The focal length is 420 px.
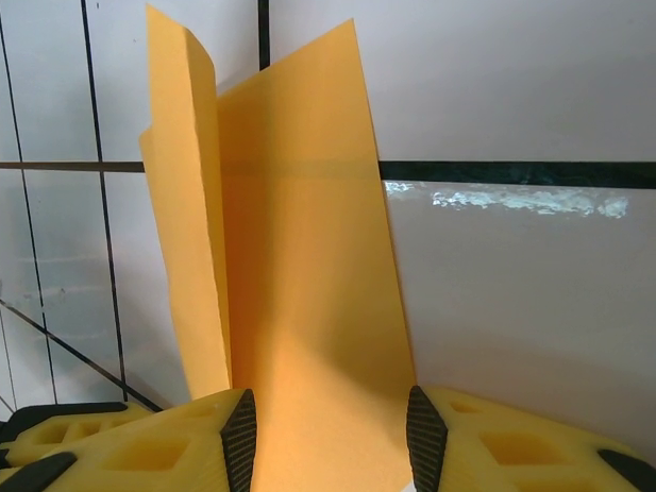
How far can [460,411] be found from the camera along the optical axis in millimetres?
75

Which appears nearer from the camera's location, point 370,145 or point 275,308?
point 370,145

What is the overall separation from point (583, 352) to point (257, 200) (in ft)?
0.271

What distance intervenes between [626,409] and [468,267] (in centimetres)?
3.4

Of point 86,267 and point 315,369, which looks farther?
point 86,267

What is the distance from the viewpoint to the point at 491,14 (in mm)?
72

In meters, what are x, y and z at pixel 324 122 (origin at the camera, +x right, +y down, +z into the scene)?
(-0.001, -0.029, 0.098)

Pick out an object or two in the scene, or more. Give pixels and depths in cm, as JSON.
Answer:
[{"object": "paper", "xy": [303, 260], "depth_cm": 10.8}]

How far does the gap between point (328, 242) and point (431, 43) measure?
4.8cm

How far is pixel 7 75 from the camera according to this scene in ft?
0.739

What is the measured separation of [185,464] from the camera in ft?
0.197

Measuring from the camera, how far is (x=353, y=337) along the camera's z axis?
10.1 centimetres

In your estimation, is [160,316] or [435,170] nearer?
[435,170]

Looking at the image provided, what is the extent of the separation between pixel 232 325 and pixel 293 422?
3.5 cm

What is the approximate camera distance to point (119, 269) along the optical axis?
176mm

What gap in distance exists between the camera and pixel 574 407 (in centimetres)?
7.3

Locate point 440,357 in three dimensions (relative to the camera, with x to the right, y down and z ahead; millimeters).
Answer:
(24, 24, 88)

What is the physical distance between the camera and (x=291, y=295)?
0.113 meters
